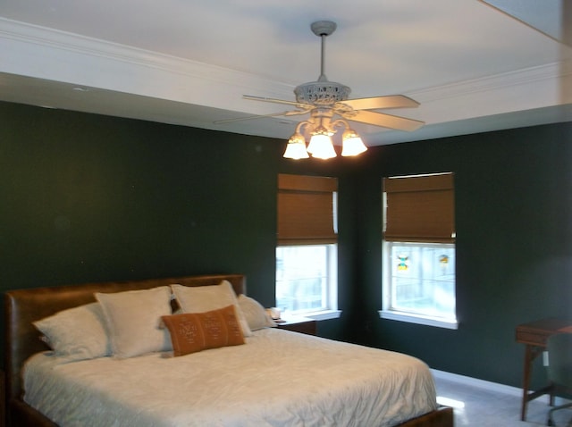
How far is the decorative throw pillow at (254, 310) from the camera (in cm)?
437.5
